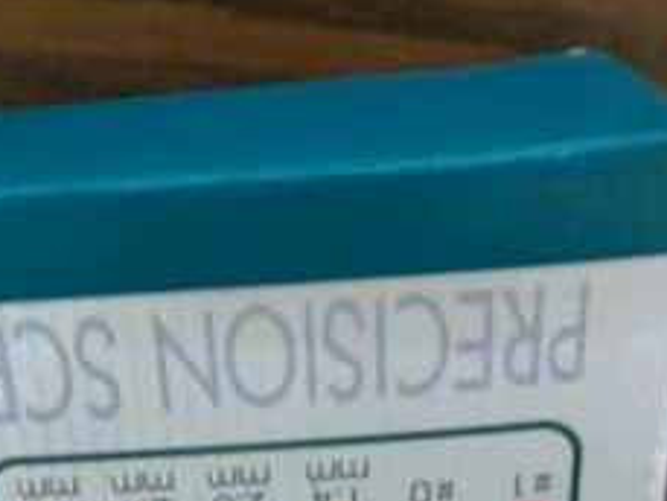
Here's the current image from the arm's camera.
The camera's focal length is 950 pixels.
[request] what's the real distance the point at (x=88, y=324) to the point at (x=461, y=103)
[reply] 3 centimeters
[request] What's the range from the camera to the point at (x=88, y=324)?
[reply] 5 centimeters
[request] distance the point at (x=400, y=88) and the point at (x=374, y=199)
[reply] 2 centimeters
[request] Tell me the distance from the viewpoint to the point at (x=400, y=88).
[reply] 7 centimeters
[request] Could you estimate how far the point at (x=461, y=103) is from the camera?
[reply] 6 centimeters
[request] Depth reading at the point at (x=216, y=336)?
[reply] 6 centimeters
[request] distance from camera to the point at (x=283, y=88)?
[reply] 7 centimeters
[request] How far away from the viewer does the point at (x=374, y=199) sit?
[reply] 5 centimeters
